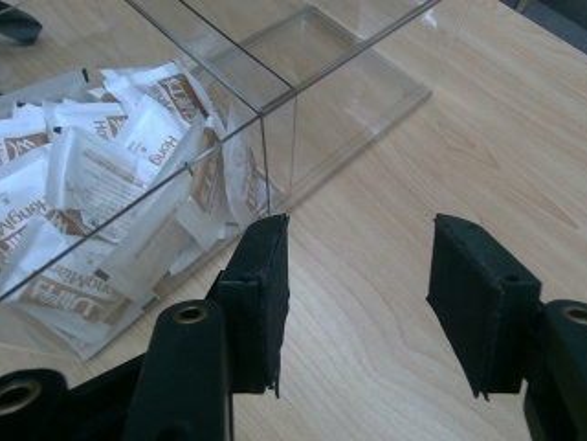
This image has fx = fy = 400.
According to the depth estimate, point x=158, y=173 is 21.3 cm from the camera.
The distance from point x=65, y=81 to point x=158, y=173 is 10.9 cm.
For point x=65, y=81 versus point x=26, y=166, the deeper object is point x=65, y=81.
